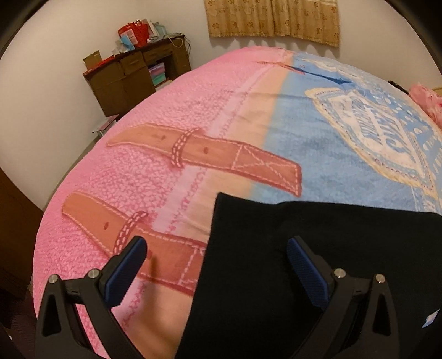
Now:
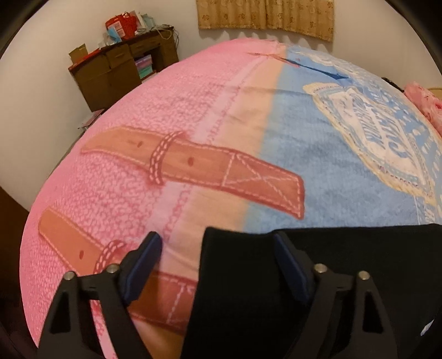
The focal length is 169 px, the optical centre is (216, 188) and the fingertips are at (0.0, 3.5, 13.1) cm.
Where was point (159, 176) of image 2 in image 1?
[180, 161]
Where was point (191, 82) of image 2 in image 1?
[205, 88]
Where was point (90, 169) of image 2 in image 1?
[117, 158]
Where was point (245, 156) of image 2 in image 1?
[250, 147]
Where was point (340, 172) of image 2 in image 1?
[336, 162]
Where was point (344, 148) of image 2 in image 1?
[340, 142]
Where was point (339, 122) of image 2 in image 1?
[337, 121]
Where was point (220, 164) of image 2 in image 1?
[230, 153]
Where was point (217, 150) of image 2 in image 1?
[228, 142]
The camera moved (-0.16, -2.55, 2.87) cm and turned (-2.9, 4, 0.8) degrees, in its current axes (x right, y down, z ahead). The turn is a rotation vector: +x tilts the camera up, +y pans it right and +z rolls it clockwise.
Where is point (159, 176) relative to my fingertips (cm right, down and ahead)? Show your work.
Match in image 1: (180, 161)
Lens distortion: small
Corrected for the turn = (180, 161) rotated by (2.9, -4, -0.8) degrees = (167, 152)
Parallax in y = 152 - 176 = -24 px
Pixels from centre = 152 - 188 = -36 px
Depth = (focal length * move down - pixels from centre * move ahead) / parallax = (169 * (-2.55) - (-36) * 2.87) / (-24) = (-430.95 - (-103.32)) / (-24) = -327.63 / (-24) = 13.7 cm
Right of the camera = (x - centre x) * depth / focal length = (159 - 216) * 13.7 / 169 = -4.6 cm
Down from the camera = (y - centre y) * depth / focal length = (176 - 188) * 13.7 / 169 = -1.0 cm
Offset = (right, down, depth) - fingertips = (-4.6, -1.0, 13.7) - (0.0, 3.5, 13.1) = (-4.6, -4.5, 0.6) cm
Between the fingers? no
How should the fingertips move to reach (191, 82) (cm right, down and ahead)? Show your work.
Match in image 1: (205, 88)
Lens distortion: too large to triangulate
Estimated depth ≈ 21.9 cm
Right of the camera ≈ -3.8 cm
Down from the camera ≈ -16.3 cm
Offset = (right, down, depth) - fingertips = (-3.8, -16.3, 21.9) - (0.0, 3.5, 13.1) = (-3.8, -19.8, 8.8) cm
Between the fingers? no
